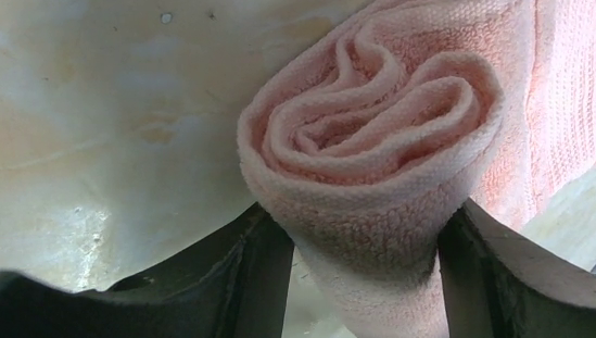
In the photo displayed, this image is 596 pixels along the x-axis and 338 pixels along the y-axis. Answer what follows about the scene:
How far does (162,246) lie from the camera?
142 mm

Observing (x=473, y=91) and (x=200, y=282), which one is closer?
(x=200, y=282)

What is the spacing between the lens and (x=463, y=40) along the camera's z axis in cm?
12.1

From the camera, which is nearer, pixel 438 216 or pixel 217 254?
pixel 217 254

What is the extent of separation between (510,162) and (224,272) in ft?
0.492

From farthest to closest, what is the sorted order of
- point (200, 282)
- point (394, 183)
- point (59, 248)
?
point (59, 248)
point (394, 183)
point (200, 282)

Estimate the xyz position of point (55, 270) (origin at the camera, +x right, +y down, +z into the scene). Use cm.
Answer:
(-5.9, 2.5, 12.8)

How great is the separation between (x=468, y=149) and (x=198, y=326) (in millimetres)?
71

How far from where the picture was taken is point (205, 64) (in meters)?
0.111

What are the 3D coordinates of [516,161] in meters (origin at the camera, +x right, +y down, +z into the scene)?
(0.095, -0.003, 0.193)

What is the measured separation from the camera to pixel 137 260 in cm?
14.0

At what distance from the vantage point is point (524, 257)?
0.084m

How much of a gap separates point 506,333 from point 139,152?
0.088 metres

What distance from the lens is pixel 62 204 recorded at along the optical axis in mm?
116

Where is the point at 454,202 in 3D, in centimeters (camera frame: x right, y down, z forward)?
(3.9, 0.8, 11.5)

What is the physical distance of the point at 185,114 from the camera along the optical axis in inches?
4.60

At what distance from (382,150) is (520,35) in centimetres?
6.9

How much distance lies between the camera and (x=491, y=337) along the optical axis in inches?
3.22

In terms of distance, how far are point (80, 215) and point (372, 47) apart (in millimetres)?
81

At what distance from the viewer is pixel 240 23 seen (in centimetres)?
10.8

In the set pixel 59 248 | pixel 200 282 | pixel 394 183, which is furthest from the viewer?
pixel 59 248

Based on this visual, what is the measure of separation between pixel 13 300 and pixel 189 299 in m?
0.029

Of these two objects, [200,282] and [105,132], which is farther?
[105,132]
